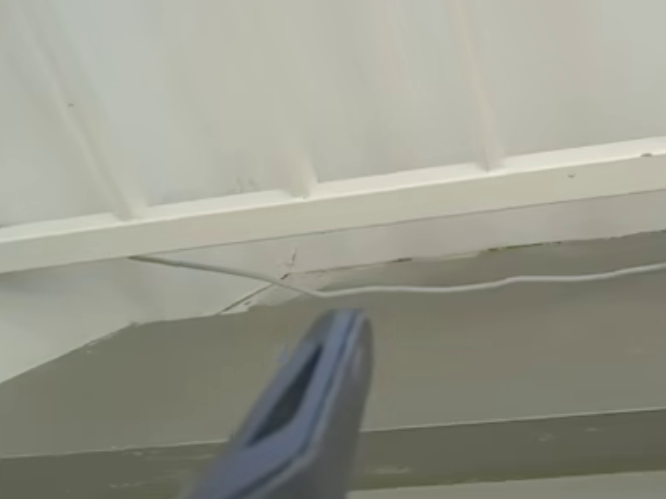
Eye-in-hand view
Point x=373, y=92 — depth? The depth is 103.5 centimetres.
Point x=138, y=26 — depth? The depth is 108.1 centimetres.
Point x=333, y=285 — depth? The depth is 107.9 centimetres.
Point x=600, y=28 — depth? The depth is 91.3 centimetres.
